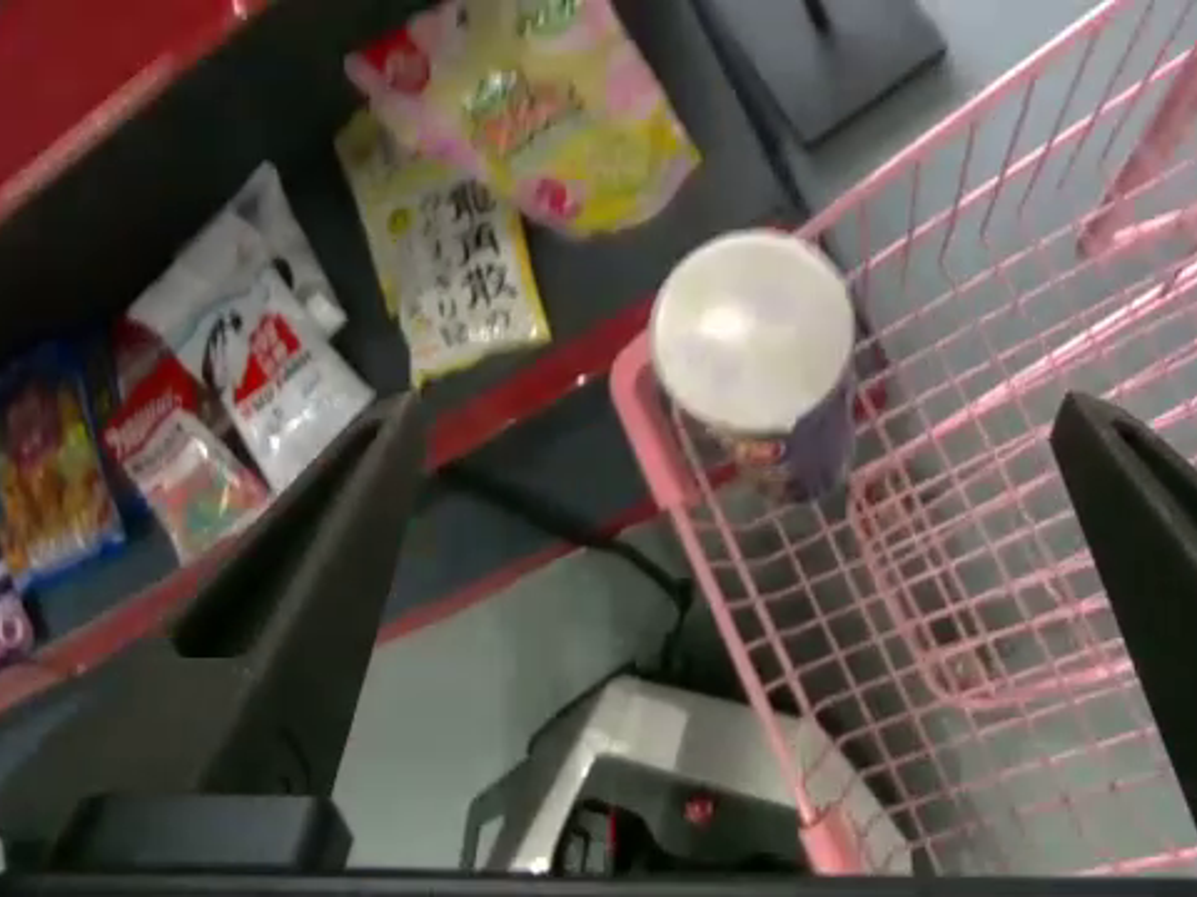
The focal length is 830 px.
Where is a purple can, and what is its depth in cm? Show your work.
Location: (756, 350)
Endpoints: (654, 366), (849, 366)
Size in the image = 849 - 654 = 195 px
True size ~ 6.6 cm
Distance = focal length * true size / size in the image = 830 * 6.6 / 195 = 28.1 cm
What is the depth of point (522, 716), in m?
1.198
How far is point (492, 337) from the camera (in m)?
0.656
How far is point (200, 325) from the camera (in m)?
0.722
